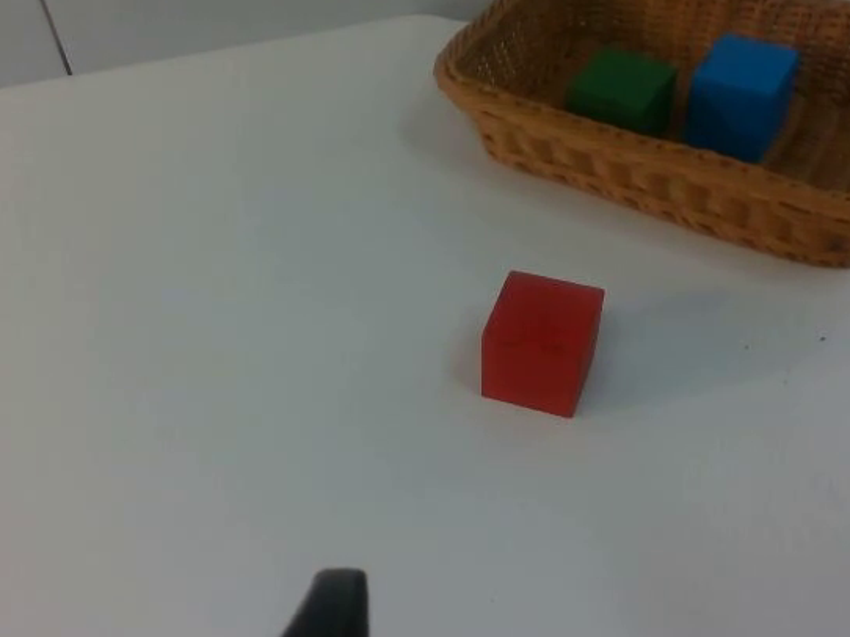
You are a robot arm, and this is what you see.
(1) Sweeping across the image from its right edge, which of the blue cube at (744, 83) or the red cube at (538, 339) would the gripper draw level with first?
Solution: the blue cube
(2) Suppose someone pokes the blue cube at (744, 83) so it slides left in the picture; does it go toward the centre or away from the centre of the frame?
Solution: toward the centre
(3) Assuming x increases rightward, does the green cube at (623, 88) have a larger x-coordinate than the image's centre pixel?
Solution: yes
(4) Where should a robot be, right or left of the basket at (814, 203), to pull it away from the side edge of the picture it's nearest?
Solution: left
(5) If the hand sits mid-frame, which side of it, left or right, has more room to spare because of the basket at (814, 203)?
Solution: left
